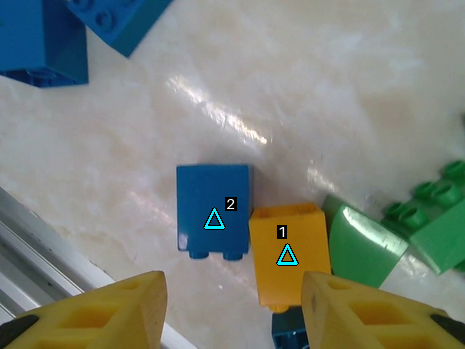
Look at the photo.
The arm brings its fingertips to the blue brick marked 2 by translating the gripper 0.8 cm to the left, 0.1 cm up and 3.7 cm forward.
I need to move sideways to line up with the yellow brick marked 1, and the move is 2.2 cm to the right.
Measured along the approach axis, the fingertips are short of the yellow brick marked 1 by 2.5 cm.
